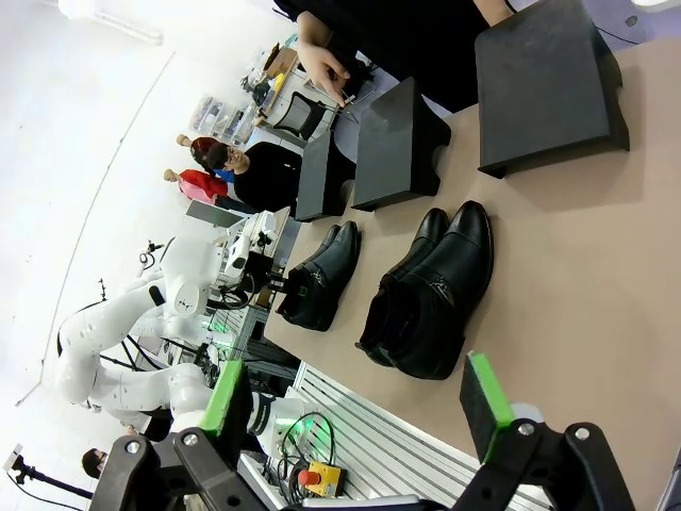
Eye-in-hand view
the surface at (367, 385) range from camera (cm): 68
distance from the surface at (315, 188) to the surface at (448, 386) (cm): 74
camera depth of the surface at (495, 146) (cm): 51
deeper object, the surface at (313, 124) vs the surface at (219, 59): surface at (219, 59)
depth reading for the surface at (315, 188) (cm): 110
